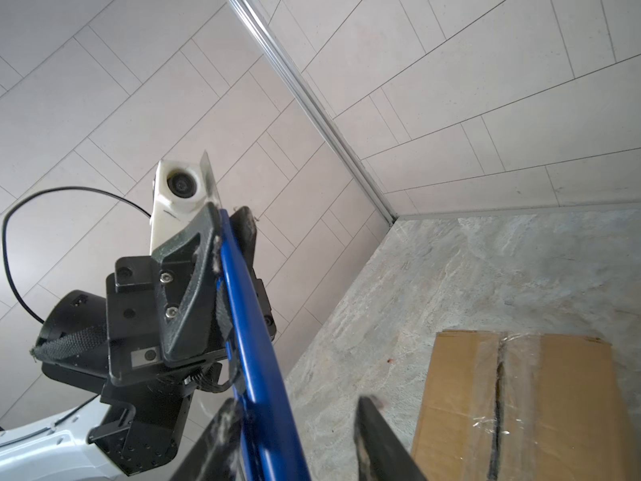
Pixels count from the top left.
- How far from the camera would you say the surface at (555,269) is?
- The depth at the surface at (555,269) is 0.455 m.
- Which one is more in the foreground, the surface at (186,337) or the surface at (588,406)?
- Of the surface at (588,406) and the surface at (186,337), the one nearer the lens is the surface at (186,337).
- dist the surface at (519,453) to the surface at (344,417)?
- The distance of the surface at (519,453) from the surface at (344,417) is about 0.345 m.
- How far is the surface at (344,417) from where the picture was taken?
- The distance between the camera and the surface at (344,417) comes out to 0.492 m.
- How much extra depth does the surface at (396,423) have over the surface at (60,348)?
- The offset in depth of the surface at (396,423) relative to the surface at (60,348) is 0.248 m.
